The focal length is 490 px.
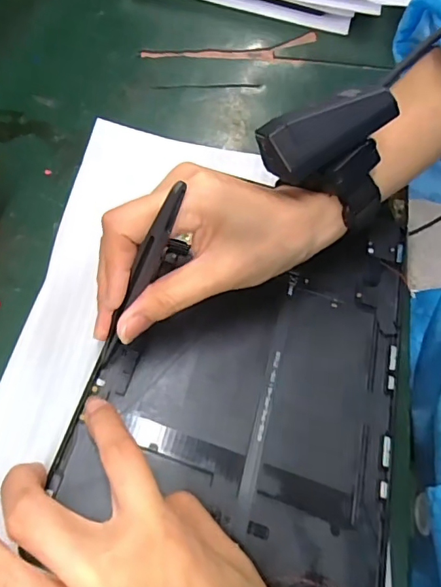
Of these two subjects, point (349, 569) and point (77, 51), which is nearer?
point (349, 569)

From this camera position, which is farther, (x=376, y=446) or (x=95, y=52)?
(x=95, y=52)

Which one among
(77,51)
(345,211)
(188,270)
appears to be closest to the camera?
(188,270)

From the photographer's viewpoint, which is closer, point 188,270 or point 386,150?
point 188,270

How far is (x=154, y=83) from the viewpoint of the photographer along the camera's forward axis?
374 mm

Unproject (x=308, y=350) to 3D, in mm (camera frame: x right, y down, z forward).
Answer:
(49, 29, 291)

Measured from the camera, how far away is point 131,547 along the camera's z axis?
198 millimetres

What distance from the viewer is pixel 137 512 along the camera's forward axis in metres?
0.21

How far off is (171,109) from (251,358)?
0.665 ft

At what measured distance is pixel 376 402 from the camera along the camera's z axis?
0.926 feet

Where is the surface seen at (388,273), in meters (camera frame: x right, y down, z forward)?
(0.105, -0.015, 0.317)

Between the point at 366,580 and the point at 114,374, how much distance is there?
147 millimetres

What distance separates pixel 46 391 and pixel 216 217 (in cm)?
12.9

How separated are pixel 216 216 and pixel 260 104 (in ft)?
0.63

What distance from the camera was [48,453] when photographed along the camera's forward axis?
0.25 m

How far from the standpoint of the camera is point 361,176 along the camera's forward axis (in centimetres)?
26.1

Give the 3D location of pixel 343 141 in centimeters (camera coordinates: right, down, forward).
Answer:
(6.3, -7.8, 24.4)

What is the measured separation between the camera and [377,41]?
0.42 m

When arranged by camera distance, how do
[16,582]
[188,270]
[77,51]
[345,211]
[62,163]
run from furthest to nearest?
1. [77,51]
2. [62,163]
3. [345,211]
4. [188,270]
5. [16,582]

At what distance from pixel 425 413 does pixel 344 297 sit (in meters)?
0.09

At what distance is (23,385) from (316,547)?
6.31 inches

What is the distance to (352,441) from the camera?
10.75 inches

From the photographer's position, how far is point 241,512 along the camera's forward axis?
0.830ft
